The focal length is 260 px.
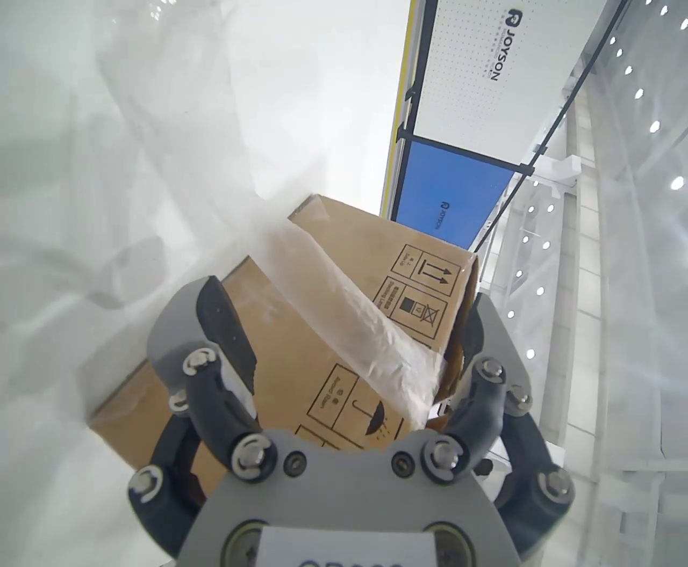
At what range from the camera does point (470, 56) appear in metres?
1.688

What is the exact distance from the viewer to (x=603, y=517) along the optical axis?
3.185 metres

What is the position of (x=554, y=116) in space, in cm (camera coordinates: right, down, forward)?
(144.0, -117.7, 168.5)

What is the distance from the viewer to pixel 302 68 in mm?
177

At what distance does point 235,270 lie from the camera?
199 millimetres

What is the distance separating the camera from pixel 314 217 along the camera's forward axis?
0.236m

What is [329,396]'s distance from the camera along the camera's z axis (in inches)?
5.81

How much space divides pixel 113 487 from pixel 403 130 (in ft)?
8.873

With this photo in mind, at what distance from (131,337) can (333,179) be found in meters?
0.233

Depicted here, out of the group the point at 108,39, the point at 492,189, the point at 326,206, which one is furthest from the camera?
the point at 492,189

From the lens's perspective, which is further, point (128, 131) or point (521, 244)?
point (521, 244)

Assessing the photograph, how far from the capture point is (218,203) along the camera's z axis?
16.2 cm

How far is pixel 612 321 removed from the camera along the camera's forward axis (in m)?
4.364

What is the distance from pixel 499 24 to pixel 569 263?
5.323 meters

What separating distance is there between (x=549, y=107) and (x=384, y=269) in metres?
2.335

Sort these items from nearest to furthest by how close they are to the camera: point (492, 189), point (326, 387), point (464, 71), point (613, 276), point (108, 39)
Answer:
point (108, 39) < point (326, 387) < point (464, 71) < point (492, 189) < point (613, 276)

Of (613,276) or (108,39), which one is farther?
(613,276)

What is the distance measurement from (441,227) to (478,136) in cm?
102.5

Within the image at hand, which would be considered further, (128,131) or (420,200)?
(420,200)

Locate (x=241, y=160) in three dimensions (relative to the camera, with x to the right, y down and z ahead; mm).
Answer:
(-70, -80, 164)

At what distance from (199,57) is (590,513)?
6.151 m

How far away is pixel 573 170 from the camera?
4.854 meters

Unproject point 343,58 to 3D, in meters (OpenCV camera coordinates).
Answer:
(-0.006, -0.193, 0.211)
